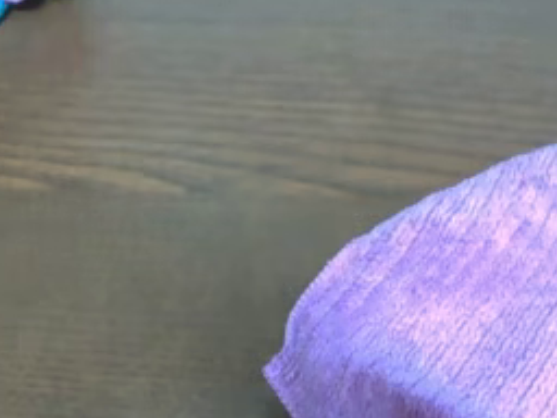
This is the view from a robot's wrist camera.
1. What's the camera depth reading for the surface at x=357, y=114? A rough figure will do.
approximately 36cm
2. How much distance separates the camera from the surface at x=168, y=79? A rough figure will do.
approximately 38cm
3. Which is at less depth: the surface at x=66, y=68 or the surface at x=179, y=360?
the surface at x=179, y=360
